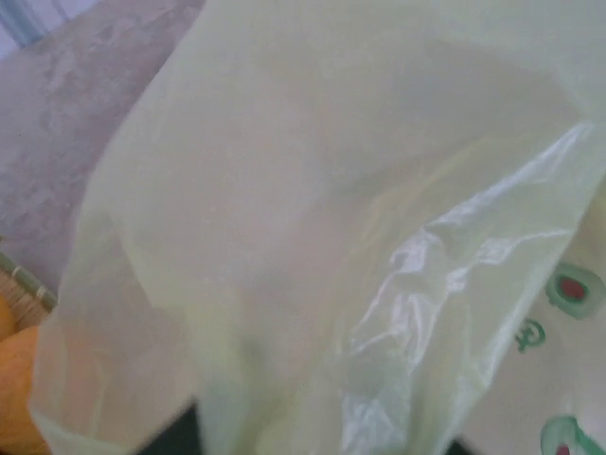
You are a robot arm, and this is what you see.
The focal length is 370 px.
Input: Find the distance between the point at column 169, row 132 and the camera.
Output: 341 millimeters
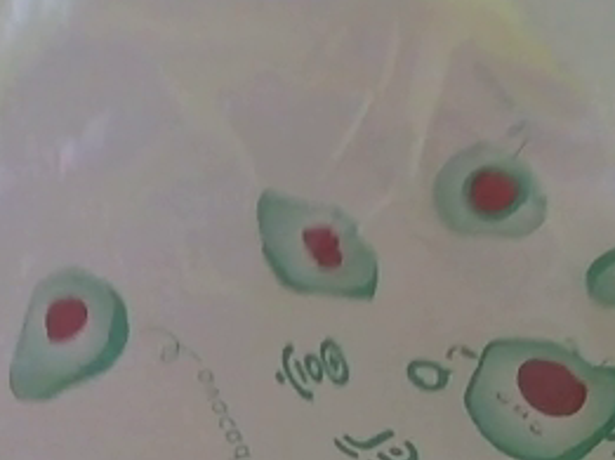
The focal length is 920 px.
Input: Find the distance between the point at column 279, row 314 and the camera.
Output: 333 millimeters
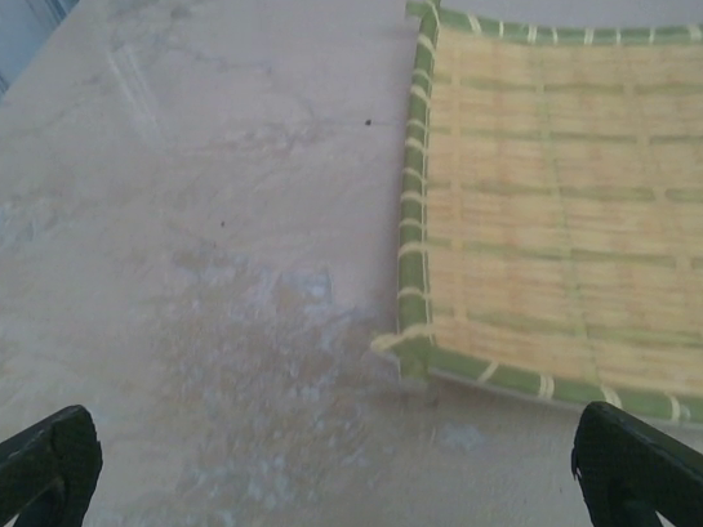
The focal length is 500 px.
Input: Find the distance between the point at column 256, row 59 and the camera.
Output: 301 millimeters
